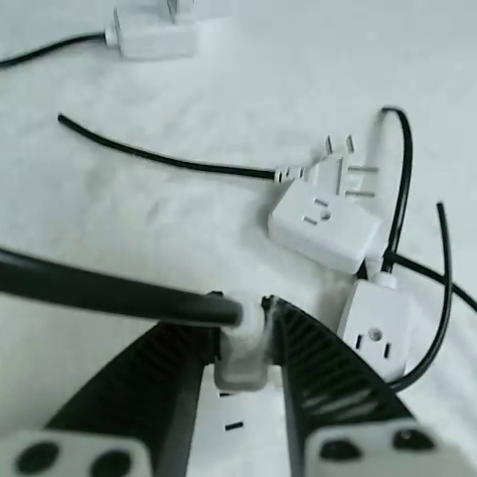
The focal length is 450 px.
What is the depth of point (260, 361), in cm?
12.2
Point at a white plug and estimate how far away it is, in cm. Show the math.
Position in the image: (312, 221)
Endpoints: (277, 204), (369, 248)
Span in the image = √((369 - 277)² + (248 - 204)²) = 102 px
Actual span ≈ 4.8 cm
Distance = focal length · actual span / span in the image = 450 · 4.8 / 102 = 21.2 cm
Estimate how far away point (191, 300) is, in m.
0.090
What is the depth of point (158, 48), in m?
0.276
